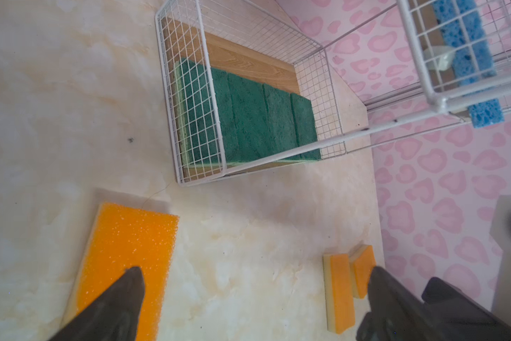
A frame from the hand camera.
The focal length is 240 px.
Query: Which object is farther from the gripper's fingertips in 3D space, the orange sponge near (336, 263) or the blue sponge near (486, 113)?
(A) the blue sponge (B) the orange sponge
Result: B
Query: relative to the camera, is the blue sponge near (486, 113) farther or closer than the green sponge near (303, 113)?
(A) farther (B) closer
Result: B
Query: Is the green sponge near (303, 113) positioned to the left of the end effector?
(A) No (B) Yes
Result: A
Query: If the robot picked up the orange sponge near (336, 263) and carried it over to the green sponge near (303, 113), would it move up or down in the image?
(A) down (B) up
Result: B
